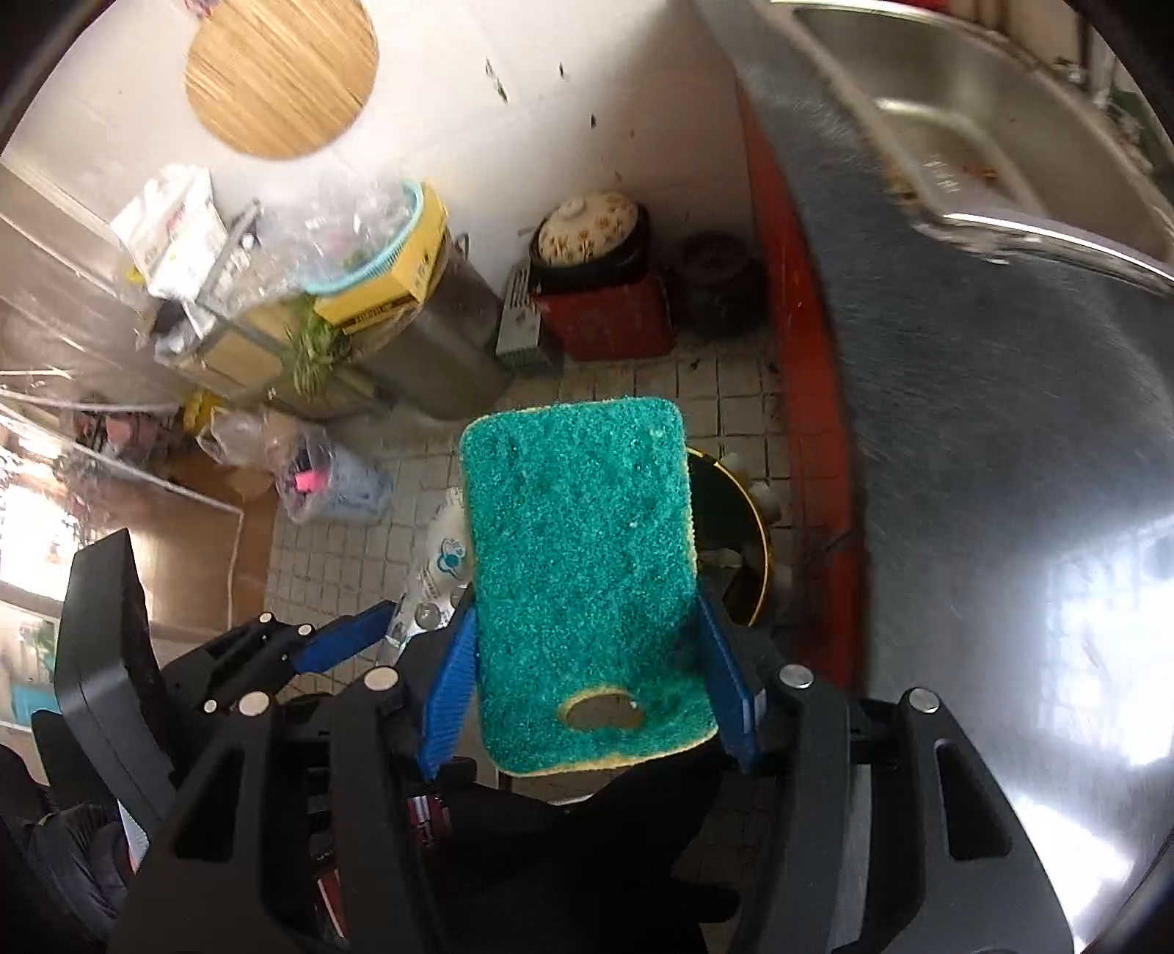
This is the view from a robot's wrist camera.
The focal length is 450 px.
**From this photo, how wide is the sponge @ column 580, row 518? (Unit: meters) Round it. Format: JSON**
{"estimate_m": 0.05}

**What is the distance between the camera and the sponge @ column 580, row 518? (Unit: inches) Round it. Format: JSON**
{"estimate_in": 4}

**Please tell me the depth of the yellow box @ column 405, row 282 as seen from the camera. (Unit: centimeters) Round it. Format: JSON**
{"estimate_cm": 77}

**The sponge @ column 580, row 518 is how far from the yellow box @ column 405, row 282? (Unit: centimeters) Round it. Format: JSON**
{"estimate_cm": 85}

